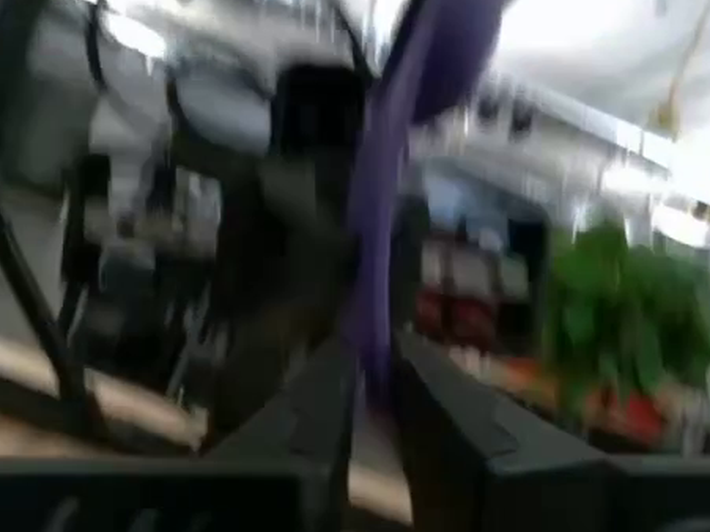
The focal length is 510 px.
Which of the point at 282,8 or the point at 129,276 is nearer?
the point at 129,276

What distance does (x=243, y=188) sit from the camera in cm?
17.3

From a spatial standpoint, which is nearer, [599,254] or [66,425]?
[599,254]

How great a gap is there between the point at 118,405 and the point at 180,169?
20.69 inches

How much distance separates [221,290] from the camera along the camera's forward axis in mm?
176

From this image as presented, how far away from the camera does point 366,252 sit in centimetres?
11.9

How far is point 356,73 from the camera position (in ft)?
0.704

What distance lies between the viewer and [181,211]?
19.1 centimetres

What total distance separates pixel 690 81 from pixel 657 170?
26.94 inches

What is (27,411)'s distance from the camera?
523 mm

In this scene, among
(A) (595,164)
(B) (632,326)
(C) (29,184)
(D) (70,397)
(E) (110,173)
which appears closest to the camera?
(E) (110,173)

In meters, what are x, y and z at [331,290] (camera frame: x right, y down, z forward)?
(-0.006, 0.006, 0.128)

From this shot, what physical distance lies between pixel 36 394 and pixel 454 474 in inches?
25.02

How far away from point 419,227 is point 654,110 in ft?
11.737

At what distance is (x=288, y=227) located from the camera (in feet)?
0.529

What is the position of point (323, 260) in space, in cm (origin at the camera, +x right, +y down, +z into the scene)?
(-0.8, -0.1, 13.2)

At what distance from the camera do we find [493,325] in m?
0.216

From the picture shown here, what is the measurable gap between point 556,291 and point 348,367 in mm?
398

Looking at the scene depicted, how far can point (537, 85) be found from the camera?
3.214 m

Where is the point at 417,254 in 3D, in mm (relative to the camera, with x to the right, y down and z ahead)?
(23, -4, 193)

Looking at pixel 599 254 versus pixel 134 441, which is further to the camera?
pixel 134 441

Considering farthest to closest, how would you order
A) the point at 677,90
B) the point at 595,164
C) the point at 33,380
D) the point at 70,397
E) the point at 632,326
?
the point at 595,164
the point at 677,90
the point at 33,380
the point at 70,397
the point at 632,326

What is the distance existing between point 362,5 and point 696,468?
3.549 metres
